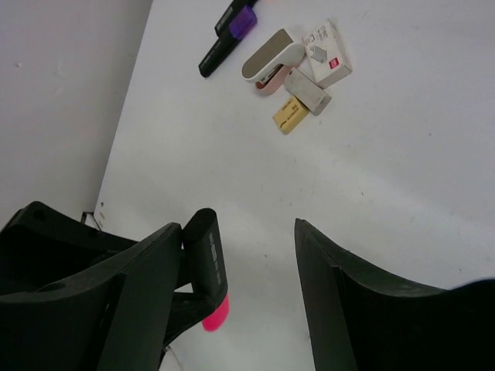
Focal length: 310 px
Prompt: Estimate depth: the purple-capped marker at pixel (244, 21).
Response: The purple-capped marker at pixel (244, 21) sits about 35.6 cm away.

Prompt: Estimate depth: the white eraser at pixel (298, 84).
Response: The white eraser at pixel (298, 84) sits about 29.9 cm away.

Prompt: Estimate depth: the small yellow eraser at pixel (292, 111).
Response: The small yellow eraser at pixel (292, 111) sits about 30.0 cm away.

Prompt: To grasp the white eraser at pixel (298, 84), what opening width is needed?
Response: Close to 2.0 cm.

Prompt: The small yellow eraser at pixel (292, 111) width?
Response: About 3.2 cm.

